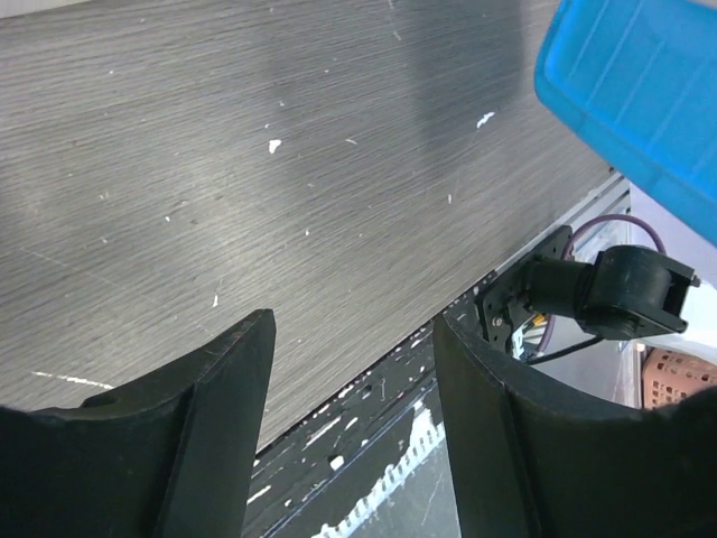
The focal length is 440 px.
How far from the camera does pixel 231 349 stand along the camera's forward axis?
0.11m

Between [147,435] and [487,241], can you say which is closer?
[147,435]

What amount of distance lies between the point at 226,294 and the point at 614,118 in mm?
267

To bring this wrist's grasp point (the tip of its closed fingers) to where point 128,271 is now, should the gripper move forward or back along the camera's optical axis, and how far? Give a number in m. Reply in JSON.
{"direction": "forward", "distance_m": 0.089}

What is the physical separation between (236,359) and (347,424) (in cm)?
27.7

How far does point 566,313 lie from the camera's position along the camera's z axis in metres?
0.47

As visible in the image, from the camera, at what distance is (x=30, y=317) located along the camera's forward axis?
0.699ft

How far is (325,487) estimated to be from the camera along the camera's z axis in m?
0.35

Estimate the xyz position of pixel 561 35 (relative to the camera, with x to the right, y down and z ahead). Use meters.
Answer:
(0.136, -0.158, 0.291)

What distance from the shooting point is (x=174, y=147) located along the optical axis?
0.24 meters

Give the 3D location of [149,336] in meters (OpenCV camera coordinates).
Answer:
(-0.120, 0.038, 0.250)

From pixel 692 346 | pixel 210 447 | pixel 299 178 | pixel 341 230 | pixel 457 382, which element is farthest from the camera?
pixel 692 346

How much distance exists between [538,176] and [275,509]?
0.43 metres

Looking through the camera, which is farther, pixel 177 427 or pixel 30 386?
pixel 30 386

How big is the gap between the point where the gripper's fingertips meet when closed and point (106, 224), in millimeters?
158

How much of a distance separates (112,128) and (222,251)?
8.9cm

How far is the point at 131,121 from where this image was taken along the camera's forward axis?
230 mm

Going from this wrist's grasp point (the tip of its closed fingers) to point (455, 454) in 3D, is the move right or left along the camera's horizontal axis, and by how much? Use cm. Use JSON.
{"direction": "right", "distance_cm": 2.8}

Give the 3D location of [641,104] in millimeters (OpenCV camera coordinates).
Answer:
(169, -99, 259)

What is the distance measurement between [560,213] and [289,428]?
42.7 centimetres

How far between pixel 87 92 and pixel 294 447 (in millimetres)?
262

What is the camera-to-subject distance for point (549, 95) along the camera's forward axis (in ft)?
1.01

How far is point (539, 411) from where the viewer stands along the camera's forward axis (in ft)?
0.22

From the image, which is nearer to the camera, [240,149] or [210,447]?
[210,447]

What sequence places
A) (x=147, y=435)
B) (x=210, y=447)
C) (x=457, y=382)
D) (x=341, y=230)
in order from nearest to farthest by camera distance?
(x=147, y=435), (x=210, y=447), (x=457, y=382), (x=341, y=230)

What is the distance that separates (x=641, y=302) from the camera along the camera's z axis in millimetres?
392

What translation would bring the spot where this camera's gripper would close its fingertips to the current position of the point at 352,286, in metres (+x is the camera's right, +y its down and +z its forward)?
(-0.003, -0.005, 0.195)
